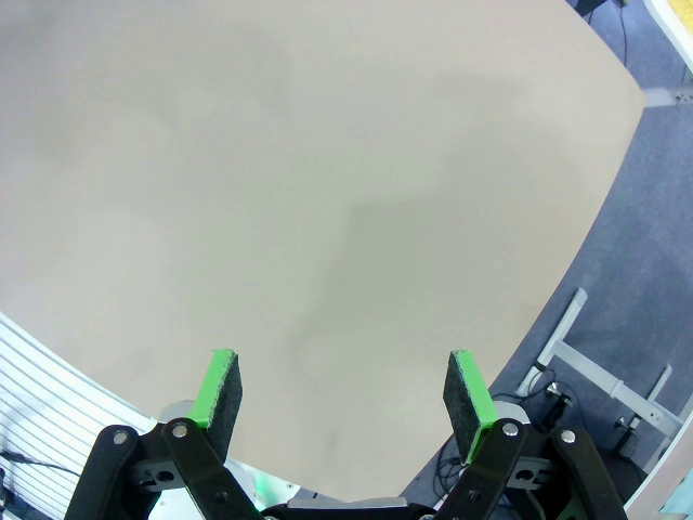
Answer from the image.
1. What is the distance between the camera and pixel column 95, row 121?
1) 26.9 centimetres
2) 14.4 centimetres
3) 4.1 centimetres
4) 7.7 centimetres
1) 26.9 centimetres
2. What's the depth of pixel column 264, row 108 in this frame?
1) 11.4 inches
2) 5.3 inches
1) 11.4 inches
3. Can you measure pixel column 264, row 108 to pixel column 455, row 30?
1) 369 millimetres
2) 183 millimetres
2) 183 millimetres
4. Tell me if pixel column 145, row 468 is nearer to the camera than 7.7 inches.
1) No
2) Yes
2) Yes
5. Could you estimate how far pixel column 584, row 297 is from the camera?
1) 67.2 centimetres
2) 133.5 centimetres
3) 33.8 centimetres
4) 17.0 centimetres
2) 133.5 centimetres
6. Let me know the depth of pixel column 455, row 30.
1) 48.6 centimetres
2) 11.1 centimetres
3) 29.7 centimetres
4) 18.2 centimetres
3) 29.7 centimetres
